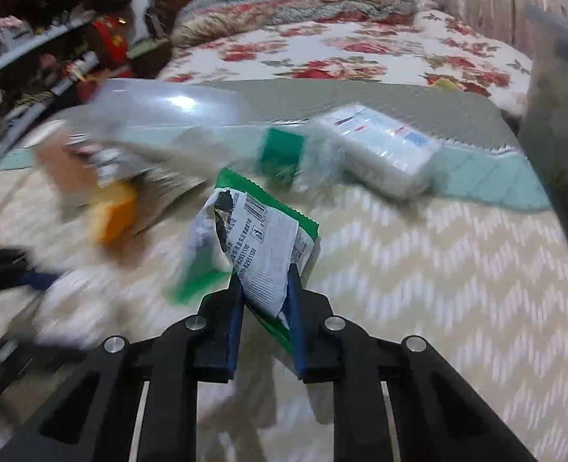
> Using depth, how far is point (411, 326) from point (196, 115)?
roughly 18 centimeters
> Check if point (196, 115) is closer to camera than point (411, 326). (yes/no)
No
> Can you tell me whether point (252, 13) or point (143, 70) is closer to the camera?
Closer: point (252, 13)
> What's the distance to point (70, 96) from the camera position?
Point (70, 96) sits about 104 centimeters away.
> Could you work out the distance between point (70, 96) and point (252, 13)?
Just about 117 centimeters.
> is point (254, 32) nearer to camera compared to point (344, 149)
(yes/no)
No
> Could you work out the distance between point (344, 149) and point (143, 70)?
They're about 192 centimeters apart.
